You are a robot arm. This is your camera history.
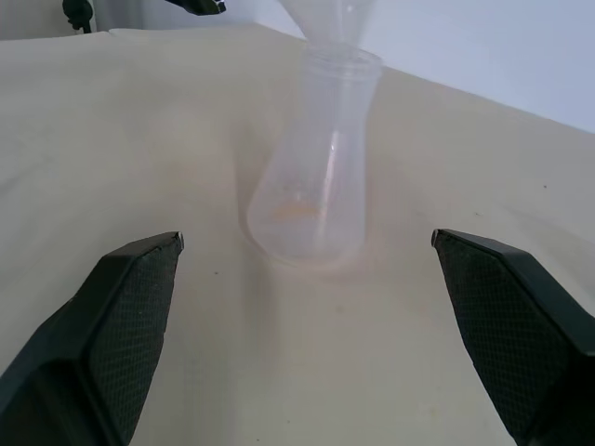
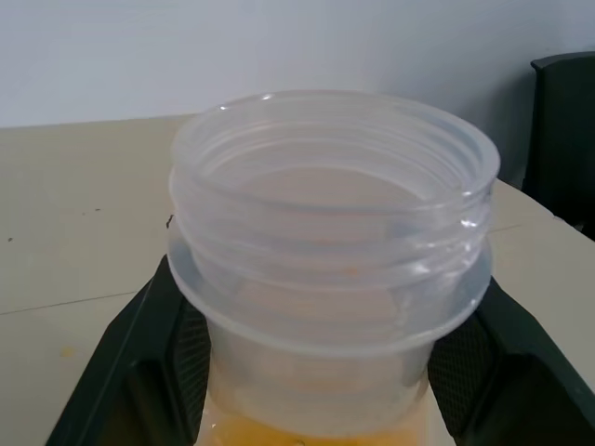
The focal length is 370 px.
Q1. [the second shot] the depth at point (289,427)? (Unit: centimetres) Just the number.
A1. 7.4

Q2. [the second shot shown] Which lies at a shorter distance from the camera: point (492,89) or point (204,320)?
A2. point (204,320)

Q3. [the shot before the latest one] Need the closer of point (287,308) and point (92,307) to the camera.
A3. point (92,307)

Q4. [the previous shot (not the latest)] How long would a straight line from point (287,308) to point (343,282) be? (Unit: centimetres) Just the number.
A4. 4.2

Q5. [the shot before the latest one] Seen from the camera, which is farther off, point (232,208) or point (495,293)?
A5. point (232,208)

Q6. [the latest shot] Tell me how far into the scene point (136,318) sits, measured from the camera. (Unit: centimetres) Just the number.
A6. 6.2

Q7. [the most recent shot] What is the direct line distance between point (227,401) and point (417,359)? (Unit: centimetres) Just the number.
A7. 4.0

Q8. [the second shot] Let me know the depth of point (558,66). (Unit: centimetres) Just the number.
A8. 74.4

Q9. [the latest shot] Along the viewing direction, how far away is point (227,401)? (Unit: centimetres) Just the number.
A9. 7.6

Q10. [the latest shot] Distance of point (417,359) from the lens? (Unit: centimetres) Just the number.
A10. 6.9

